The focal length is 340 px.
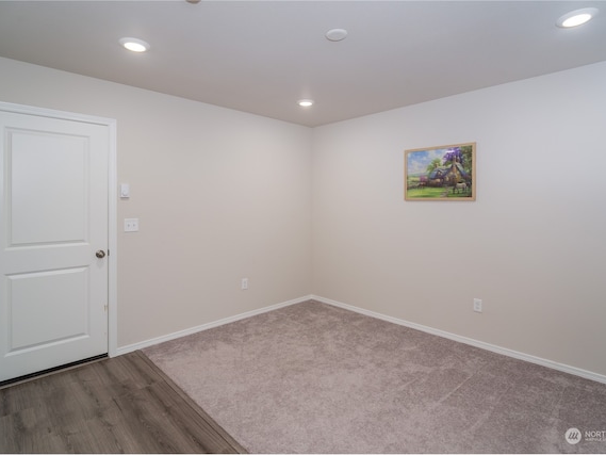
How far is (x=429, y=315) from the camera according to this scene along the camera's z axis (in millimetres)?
3615

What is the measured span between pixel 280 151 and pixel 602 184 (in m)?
3.20

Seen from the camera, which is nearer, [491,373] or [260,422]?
[260,422]

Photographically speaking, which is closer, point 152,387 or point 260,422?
point 260,422

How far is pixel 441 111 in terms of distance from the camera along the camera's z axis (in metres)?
3.42

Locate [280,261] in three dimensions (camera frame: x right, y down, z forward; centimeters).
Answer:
(-29, 45, 445)

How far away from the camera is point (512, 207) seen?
9.88 feet

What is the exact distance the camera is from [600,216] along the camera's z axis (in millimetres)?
2588

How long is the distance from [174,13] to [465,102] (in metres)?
2.64

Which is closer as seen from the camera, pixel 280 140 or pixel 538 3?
pixel 538 3

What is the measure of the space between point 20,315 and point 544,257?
13.9ft

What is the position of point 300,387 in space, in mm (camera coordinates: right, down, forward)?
(-16, 1199, 2547)

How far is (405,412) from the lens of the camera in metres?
2.23

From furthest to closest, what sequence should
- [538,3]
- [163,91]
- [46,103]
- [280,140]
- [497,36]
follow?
[280,140] > [163,91] > [46,103] > [497,36] > [538,3]

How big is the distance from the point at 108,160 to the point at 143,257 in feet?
3.03

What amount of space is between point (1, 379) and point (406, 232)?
3779 millimetres

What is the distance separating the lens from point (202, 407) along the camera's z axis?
2290 mm

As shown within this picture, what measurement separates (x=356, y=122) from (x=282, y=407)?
3.25m

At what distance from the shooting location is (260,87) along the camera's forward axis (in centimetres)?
310

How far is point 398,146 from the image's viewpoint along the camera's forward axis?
3784mm

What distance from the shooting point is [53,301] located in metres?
2.76

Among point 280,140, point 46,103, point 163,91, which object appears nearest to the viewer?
point 46,103

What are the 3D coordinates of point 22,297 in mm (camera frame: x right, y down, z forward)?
(-2165, 544, 2626)
